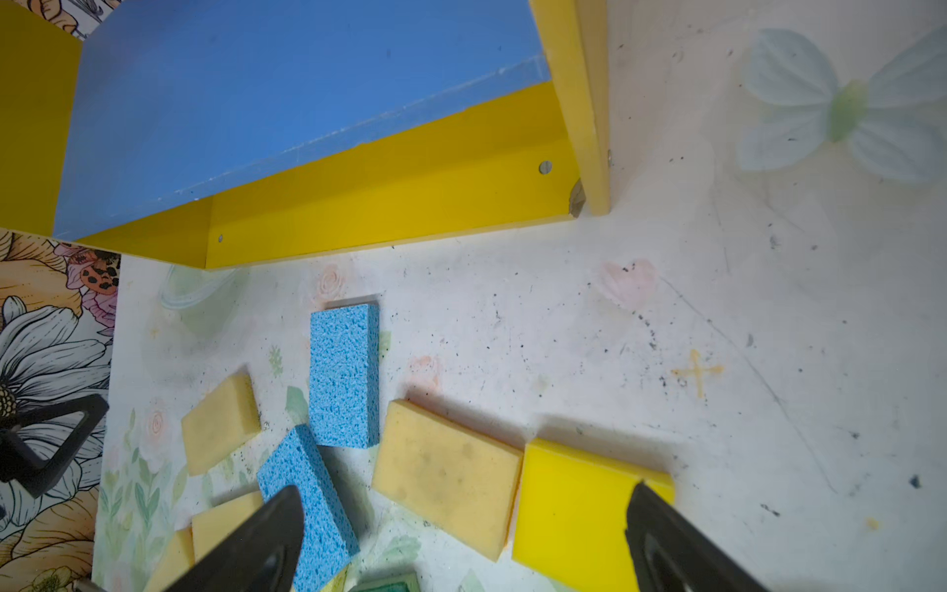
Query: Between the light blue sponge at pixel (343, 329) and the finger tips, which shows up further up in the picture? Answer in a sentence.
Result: In the picture, the light blue sponge at pixel (343, 329) appears further up.
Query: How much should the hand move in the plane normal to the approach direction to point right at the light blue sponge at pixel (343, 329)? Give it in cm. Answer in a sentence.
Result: It's 11.1 cm to the left and 6.6 cm down in the gripper's frame.
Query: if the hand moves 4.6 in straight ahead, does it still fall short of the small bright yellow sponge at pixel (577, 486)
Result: no
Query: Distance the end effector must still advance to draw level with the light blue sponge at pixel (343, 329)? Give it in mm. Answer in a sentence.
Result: The light blue sponge at pixel (343, 329) lies ahead of the gripper tips, along the gripper axis, by 212 mm.
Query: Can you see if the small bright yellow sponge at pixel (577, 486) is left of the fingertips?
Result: no
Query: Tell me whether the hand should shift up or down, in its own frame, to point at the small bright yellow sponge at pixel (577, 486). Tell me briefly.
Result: Move the gripper down.
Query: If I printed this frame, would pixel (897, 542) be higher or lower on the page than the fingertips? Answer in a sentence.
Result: Pixel (897, 542) is lower in the frame.
